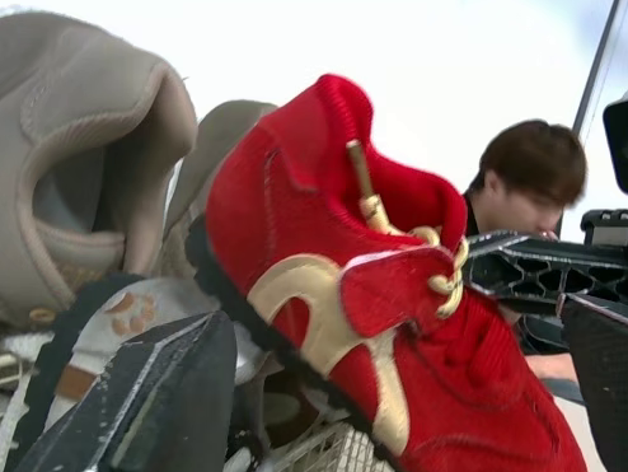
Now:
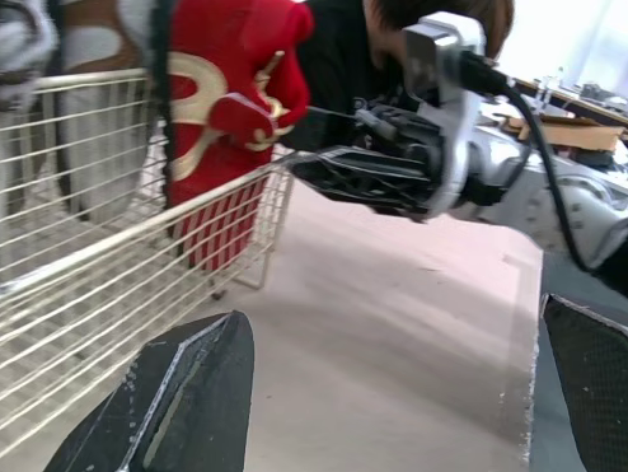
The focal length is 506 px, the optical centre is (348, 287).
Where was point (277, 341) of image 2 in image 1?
out of view
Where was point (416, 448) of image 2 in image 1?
out of view
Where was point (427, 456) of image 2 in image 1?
out of view
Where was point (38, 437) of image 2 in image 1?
out of view
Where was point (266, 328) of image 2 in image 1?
out of view
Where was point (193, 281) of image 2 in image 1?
out of view
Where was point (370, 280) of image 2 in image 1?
out of view
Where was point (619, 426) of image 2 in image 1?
on the gripper
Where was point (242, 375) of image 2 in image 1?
on the gripper
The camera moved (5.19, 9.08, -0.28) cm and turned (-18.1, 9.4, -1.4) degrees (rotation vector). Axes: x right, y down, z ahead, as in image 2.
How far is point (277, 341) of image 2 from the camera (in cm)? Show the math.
Match in image 1: out of view, so can't triangulate
Depth ≈ 31.7 cm
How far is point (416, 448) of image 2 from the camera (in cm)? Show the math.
Match in image 1: out of view, so can't triangulate
Depth ≈ 27.6 cm
